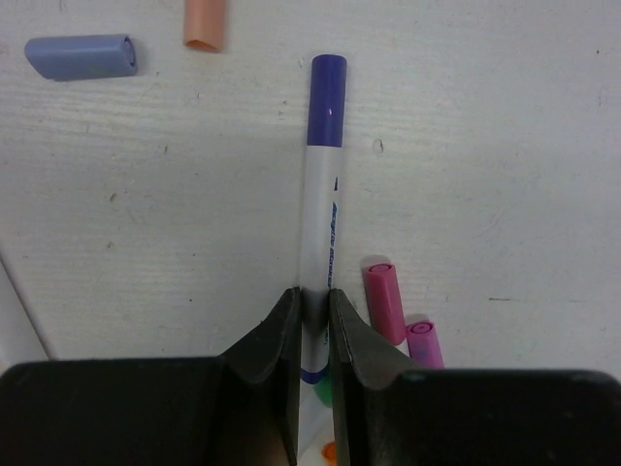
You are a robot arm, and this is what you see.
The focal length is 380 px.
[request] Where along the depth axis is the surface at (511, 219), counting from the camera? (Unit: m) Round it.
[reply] ~0.15 m
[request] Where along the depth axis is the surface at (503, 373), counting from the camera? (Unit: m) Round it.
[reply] ~0.03 m
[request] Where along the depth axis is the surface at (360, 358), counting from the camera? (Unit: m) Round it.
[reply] ~0.08 m
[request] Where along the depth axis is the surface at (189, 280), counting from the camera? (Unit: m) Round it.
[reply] ~0.15 m
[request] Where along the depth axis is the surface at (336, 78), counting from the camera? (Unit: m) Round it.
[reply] ~0.13 m
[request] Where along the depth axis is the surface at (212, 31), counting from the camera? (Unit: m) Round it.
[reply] ~0.13 m
